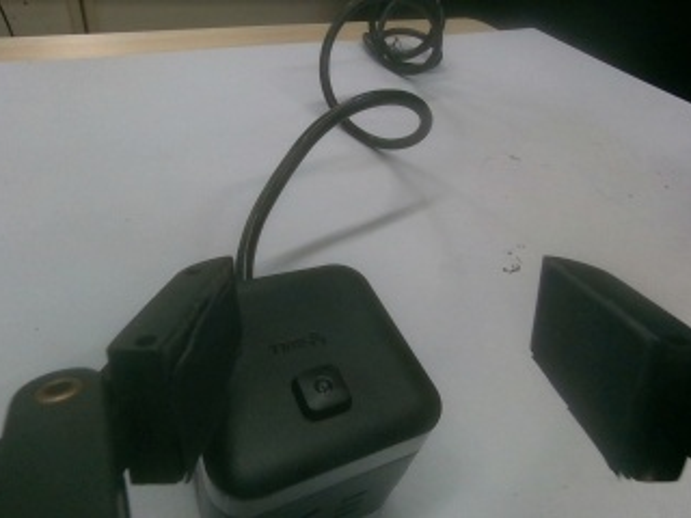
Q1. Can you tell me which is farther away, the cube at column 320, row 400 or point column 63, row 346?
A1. point column 63, row 346

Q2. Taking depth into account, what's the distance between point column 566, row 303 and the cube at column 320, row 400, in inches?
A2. roughly 2 inches

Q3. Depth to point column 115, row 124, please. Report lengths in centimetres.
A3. roughly 29 centimetres

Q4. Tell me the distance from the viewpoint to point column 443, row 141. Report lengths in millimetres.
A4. roughly 350 millimetres

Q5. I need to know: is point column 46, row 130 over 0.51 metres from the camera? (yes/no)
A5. no

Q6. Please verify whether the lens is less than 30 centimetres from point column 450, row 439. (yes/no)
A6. yes

